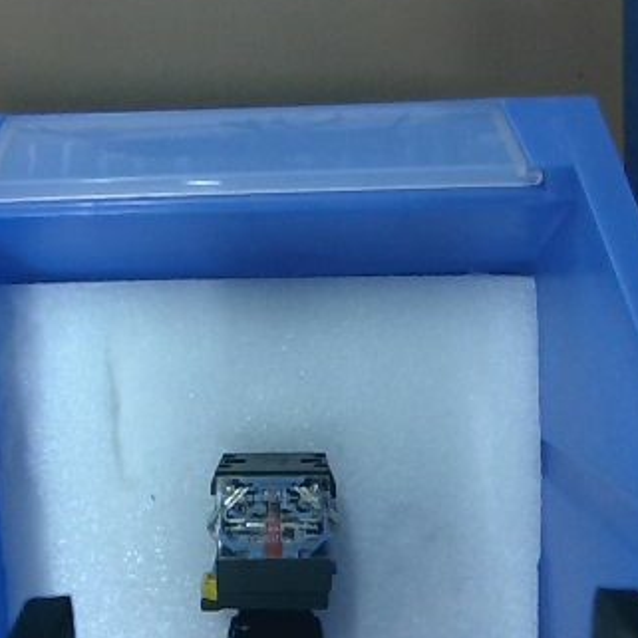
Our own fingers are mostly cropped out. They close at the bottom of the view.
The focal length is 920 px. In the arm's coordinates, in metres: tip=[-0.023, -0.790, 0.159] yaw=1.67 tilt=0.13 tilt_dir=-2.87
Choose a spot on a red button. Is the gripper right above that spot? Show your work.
Red button: at (275, 609)
Going straight down, the gripper lands at: (311, 499)
Gap right in the image: about -0.010 m
Gap up in the image: about -0.031 m
Image right, in the arm's axes = (cos(yaw), sin(yaw)) = (cos(1.67), sin(1.67)) = (-0.099, 0.995)
Image up, in the arm's axes = (-sin(yaw), cos(yaw)) = (-0.995, -0.099)
Move = gap right * image right + gap up * image up = -0.010 * (-0.099, 0.995) + (-0.031) * (-0.995, -0.099) = (0.032, -0.007) m
New position = tip + move = (-0.023, -0.790) + (0.032, -0.007) = (0.009, -0.797) m
Distance to move = sqrt(0.032^2 + (-0.007)^2) = 0.033 m
Lined up (within 0.02 m)? 0.033 >= 0.02, so no
